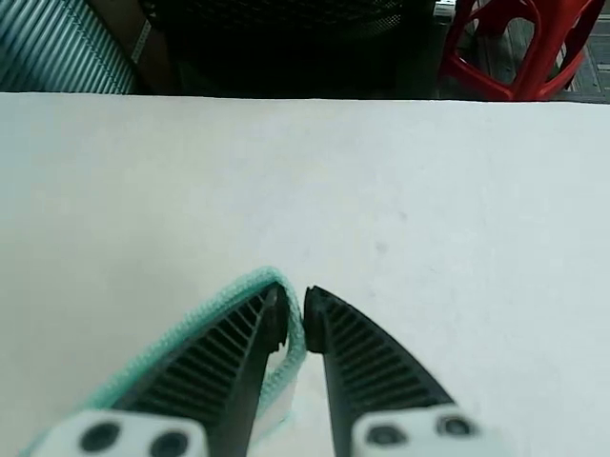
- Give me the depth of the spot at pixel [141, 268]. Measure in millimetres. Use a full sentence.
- The spot at pixel [141, 268] is at a depth of 348 mm.
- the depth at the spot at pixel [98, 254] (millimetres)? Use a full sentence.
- The camera sees the spot at pixel [98, 254] at a depth of 354 mm.
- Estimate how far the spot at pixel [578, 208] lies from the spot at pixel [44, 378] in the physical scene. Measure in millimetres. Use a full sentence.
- Between the spot at pixel [44, 378] and the spot at pixel [578, 208], the distance is 436 mm.
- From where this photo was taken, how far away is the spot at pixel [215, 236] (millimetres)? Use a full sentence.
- From where the picture was taken, the spot at pixel [215, 236] is about 357 mm away.
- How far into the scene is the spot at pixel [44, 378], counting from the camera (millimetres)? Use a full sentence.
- The spot at pixel [44, 378] appears at a camera distance of 315 mm.
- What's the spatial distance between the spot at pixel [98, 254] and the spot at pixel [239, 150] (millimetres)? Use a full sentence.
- From the spot at pixel [98, 254] to the spot at pixel [239, 150] it is 148 mm.
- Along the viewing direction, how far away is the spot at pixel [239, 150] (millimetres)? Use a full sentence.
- Along the camera's viewing axis, the spot at pixel [239, 150] is 392 mm out.
